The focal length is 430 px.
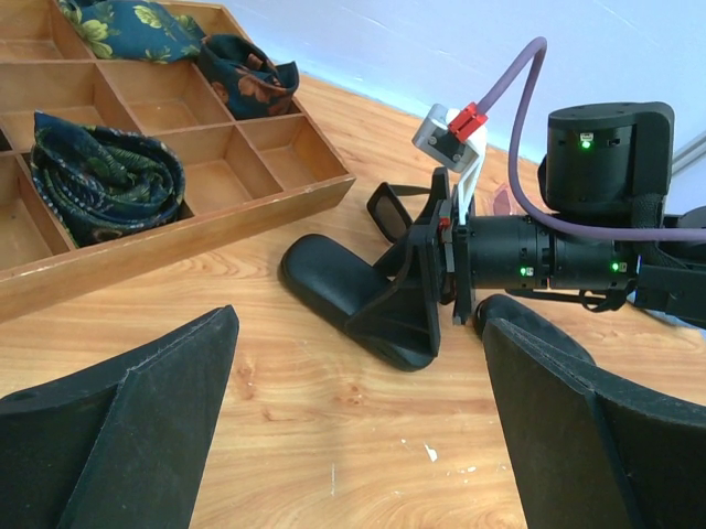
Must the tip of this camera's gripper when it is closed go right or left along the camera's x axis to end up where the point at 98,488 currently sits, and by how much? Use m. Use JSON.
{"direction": "left", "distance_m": 0.044}

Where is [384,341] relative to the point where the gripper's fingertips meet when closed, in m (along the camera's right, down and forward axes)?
(0.021, 0.040, 0.198)

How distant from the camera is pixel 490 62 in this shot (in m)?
0.62

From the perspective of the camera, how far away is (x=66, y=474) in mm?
66

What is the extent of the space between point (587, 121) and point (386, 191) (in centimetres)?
23.2

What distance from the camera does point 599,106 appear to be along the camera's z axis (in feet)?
0.89

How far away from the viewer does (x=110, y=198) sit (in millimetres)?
273

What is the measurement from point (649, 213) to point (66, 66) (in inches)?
16.98

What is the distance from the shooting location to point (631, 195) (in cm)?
26.1

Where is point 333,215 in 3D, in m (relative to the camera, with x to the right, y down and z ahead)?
(-0.027, -0.056, 0.457)

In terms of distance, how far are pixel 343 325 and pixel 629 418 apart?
0.31 metres

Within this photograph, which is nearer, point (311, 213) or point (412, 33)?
point (311, 213)

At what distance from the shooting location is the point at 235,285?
358mm

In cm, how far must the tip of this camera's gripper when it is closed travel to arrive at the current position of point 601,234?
19.6

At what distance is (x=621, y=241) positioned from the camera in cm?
27.4

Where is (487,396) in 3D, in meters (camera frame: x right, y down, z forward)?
(0.126, 0.126, 0.425)

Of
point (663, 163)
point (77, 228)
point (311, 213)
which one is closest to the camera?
point (663, 163)

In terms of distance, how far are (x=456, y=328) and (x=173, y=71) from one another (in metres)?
0.37

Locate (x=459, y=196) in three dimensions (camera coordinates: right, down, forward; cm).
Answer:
(7.0, -5.1, 30.4)

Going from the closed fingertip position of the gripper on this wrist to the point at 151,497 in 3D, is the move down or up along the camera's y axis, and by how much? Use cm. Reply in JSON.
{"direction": "down", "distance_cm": 3.1}

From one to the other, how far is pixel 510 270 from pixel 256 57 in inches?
12.78

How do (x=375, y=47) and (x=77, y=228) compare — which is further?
(x=375, y=47)

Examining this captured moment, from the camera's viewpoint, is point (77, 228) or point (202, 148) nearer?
point (77, 228)

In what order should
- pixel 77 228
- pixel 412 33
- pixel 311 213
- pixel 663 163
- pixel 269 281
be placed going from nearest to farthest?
pixel 663 163 < pixel 77 228 < pixel 269 281 < pixel 311 213 < pixel 412 33

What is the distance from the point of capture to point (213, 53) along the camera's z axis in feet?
1.31

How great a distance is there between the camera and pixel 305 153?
1.514 feet
